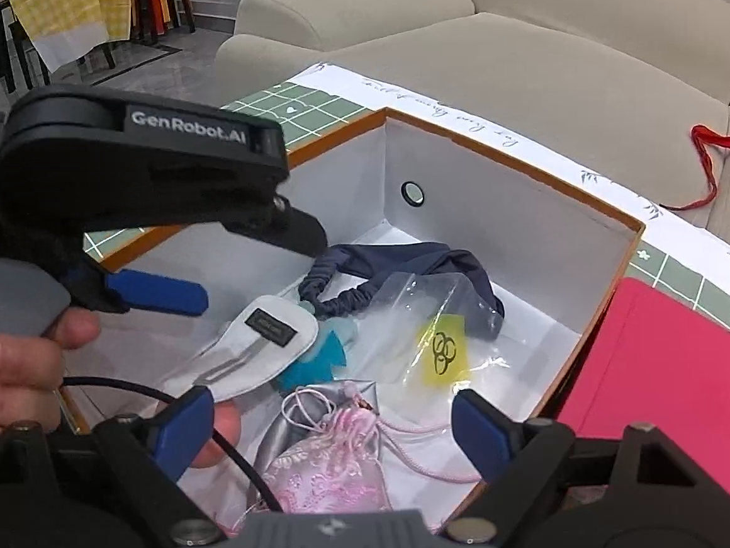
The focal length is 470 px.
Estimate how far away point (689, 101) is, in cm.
66.3
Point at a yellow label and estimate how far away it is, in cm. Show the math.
Location: (437, 326)
Edge pixels: (441, 314), (446, 387)
Span in pixels = sqrt((446 - 441)^2 + (387 - 314)^2) = 73 px
Actual span: about 4.8 cm
Depth = focal length * actual span / span in pixels = 470 * 4.8 / 73 = 30.9 cm
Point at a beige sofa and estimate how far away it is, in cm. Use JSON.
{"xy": [562, 62], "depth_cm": 75.3}
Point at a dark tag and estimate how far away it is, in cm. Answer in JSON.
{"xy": [270, 328], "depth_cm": 29.4}
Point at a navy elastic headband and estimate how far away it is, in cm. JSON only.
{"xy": [380, 263], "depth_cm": 36.3}
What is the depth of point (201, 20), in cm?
241.8
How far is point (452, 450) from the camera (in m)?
0.27
